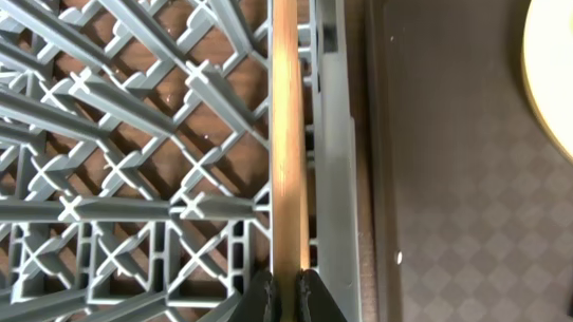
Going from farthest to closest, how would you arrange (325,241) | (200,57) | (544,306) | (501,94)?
(200,57), (501,94), (544,306), (325,241)

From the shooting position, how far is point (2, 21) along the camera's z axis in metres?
0.246

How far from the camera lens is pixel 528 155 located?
0.199m

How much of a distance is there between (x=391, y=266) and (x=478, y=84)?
0.122 metres

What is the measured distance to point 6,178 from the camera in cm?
23.2

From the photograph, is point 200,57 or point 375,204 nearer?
point 375,204

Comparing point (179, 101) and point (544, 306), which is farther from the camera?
point (179, 101)

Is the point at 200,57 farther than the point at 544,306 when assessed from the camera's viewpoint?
Yes

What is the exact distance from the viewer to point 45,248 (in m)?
0.208

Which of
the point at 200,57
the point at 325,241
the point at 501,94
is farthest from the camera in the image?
the point at 200,57

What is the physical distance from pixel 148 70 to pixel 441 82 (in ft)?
0.622

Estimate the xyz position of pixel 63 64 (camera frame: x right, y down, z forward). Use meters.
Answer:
(-0.161, -0.069, 0.245)

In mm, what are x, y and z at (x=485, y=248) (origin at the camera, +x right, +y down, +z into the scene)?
(113, 50, 194)

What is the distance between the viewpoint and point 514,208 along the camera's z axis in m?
0.195

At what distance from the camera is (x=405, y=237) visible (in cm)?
20.0

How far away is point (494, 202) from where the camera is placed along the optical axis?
0.197m

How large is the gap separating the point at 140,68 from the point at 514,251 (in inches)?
10.34

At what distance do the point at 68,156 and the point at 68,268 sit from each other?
0.072 metres

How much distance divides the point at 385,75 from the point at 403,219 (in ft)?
0.298

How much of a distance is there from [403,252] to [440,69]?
11.5cm

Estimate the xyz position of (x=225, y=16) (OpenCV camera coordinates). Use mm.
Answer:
(-32, -76, 180)

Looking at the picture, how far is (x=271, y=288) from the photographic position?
82 mm

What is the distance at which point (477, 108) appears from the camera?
0.208 metres
